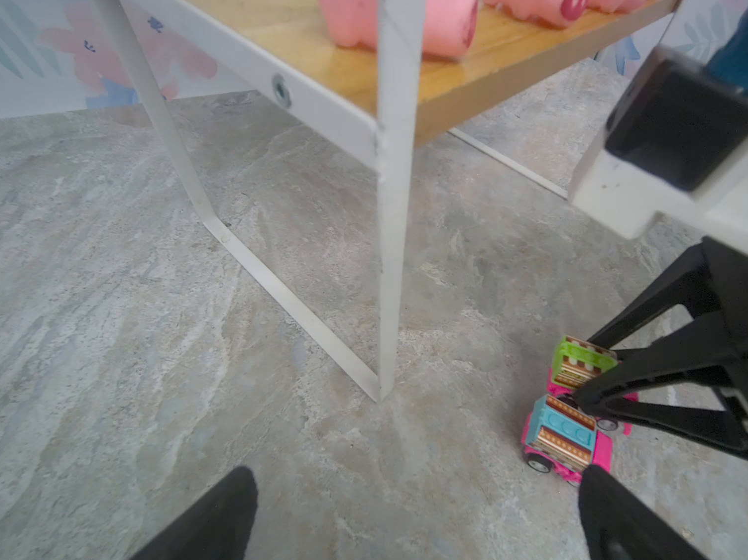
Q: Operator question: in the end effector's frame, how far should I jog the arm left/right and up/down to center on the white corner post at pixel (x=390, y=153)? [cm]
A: Left by 0.6 centimeters, then up by 7.9 centimeters.
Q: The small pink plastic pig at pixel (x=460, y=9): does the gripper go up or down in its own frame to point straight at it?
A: Up.
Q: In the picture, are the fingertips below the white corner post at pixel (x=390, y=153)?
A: Yep.
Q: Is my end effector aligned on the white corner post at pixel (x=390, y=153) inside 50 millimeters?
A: Nope
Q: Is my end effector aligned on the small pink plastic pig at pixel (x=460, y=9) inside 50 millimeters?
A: Nope
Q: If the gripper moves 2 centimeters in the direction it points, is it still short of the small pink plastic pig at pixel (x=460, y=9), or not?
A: Yep
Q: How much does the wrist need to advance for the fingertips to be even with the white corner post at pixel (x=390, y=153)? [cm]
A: About 2.5 centimeters.
